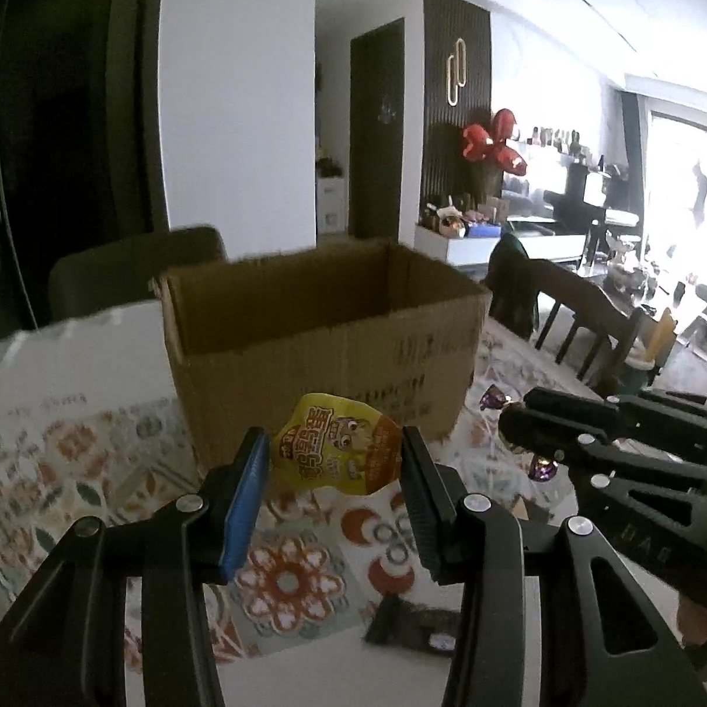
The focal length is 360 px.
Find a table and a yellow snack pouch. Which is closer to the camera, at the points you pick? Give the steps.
Table: pixel (103, 366), depth ≈ 42.4 cm
Yellow snack pouch: pixel (337, 445), depth ≈ 11.3 cm
Compare the depths: 11.3 < 42.4
Closer to the camera: yellow snack pouch
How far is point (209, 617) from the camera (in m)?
0.181
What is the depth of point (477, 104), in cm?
212.5
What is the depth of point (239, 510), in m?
0.082
